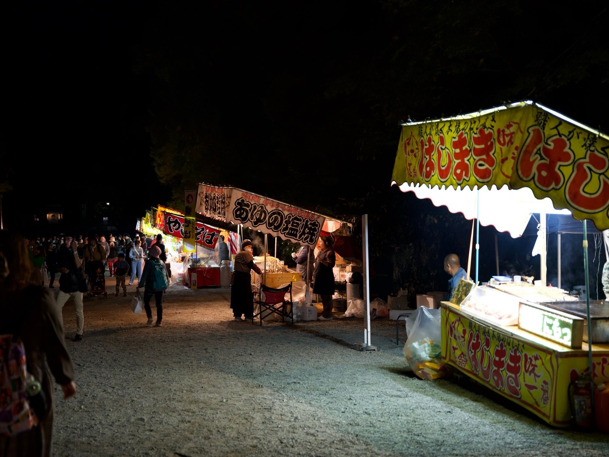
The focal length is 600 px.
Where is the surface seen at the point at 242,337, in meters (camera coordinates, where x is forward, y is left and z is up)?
(11.40, 1.17, -2.05)

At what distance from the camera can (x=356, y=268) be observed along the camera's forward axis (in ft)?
48.3

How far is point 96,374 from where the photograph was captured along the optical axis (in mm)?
8436

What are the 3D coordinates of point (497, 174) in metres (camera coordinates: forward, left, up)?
(6.06, -1.94, 0.54)

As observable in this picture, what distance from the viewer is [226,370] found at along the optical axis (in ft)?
28.5

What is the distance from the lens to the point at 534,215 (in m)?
9.46

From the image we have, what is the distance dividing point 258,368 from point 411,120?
4129mm

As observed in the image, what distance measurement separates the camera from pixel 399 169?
835 centimetres

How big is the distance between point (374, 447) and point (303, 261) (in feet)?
36.7

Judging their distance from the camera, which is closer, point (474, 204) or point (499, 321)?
point (499, 321)

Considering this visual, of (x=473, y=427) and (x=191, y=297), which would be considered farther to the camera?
(x=191, y=297)

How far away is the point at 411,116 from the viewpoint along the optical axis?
13.9m

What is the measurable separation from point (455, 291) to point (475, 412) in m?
2.16

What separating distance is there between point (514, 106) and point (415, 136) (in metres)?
2.02

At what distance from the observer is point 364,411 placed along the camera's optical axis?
6.59m

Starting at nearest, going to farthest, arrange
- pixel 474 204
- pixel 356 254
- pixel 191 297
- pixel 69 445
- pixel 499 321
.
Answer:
pixel 69 445 → pixel 499 321 → pixel 474 204 → pixel 356 254 → pixel 191 297

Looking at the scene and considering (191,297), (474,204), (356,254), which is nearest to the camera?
(474,204)

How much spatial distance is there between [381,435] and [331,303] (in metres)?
8.48

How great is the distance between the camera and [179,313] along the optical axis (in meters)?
14.7

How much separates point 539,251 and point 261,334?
5392 mm

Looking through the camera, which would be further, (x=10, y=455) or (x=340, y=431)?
(x=340, y=431)

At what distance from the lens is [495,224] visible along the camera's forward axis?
29.2 feet

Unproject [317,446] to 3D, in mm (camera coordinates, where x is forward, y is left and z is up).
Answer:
(5499, -122, -1988)
